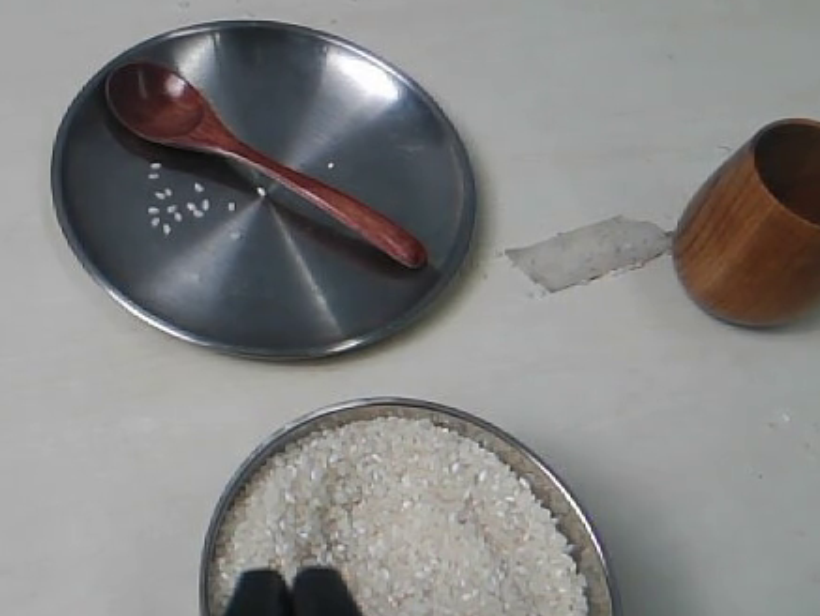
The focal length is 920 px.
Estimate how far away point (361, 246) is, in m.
0.44
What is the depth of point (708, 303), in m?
0.44
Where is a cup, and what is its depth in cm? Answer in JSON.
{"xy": [772, 233], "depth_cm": 40.0}
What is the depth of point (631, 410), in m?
0.42
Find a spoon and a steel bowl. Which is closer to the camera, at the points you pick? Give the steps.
Spoon: at (154, 102), depth ~ 45.4 cm
Steel bowl: at (513, 453), depth ~ 33.3 cm
Compare the depths: 33.3 < 45.4
Closer: steel bowl
